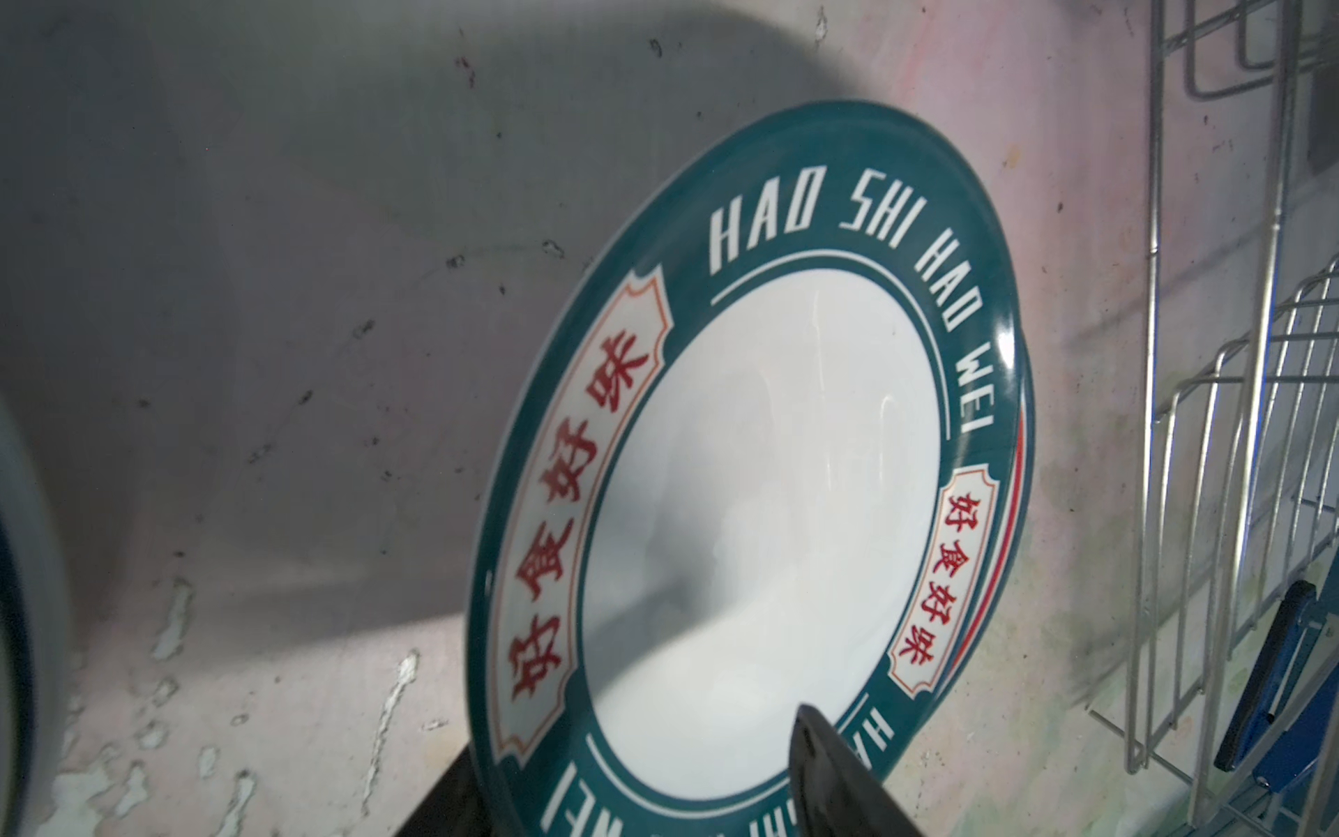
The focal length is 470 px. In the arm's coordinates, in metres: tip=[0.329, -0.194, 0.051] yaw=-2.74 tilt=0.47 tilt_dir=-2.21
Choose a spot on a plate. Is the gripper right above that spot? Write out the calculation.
Plate: at (750, 524)
Spot straight below the gripper: (609, 661)
Error right in the image ≈ 0.044 m
Error up in the image ≈ 0.024 m
Image right, in the arm's axes = (cos(yaw), sin(yaw)) = (cos(-2.74), sin(-2.74)) = (-0.920, -0.391)
Image up, in the arm's axes = (-sin(yaw), cos(yaw)) = (0.391, -0.920)
Move = error right × image right + error up × image up = 0.044 × (-0.920, -0.391) + 0.024 × (0.391, -0.920) = (-0.031, -0.039) m
Goal = tip + move = (0.329, -0.194) + (-0.031, -0.039) = (0.298, -0.233) m
Length of the move = √((-0.031)² + (-0.039)²) = 0.050 m
Lined up (within 0.02 m)? 0.050 ≥ 0.02, so no
